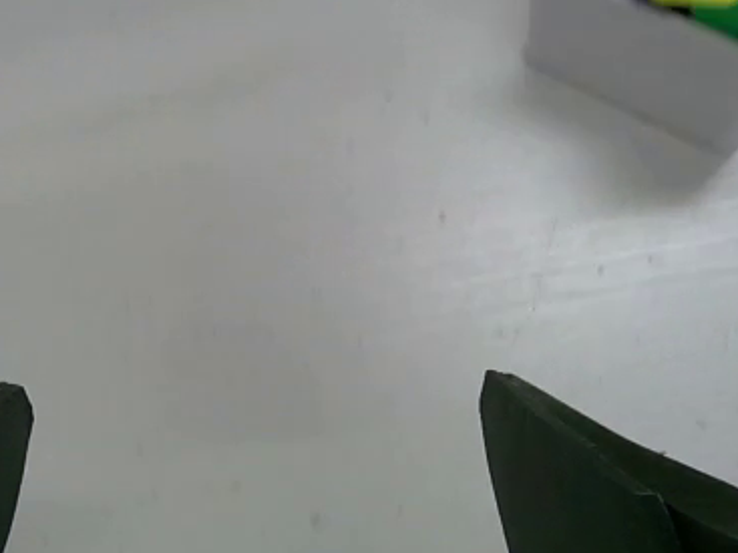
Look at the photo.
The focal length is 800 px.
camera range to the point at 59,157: 360 millimeters.
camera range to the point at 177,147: 352 millimeters.
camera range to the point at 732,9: 251 millimeters.
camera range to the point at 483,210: 326 millimeters.
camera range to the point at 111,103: 362 millimeters.
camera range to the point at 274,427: 316 millimeters.
